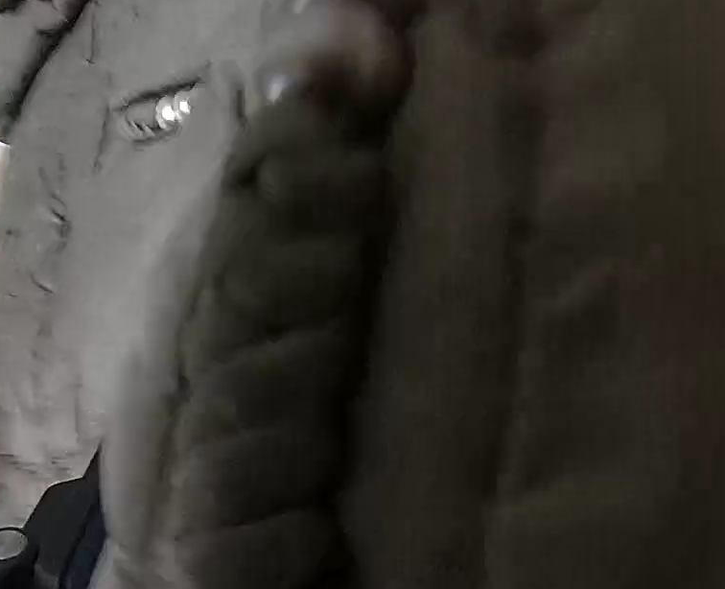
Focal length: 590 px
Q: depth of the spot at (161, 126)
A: Measured from the camera, the spot at (161, 126) is 16.4 cm away.
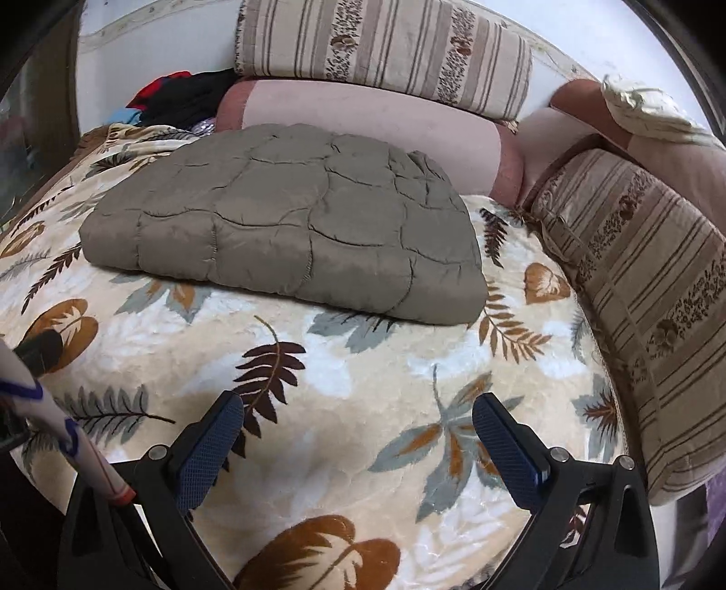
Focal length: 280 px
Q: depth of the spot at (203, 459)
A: Measured from the camera, the spot at (203, 459) is 7.1 cm away.
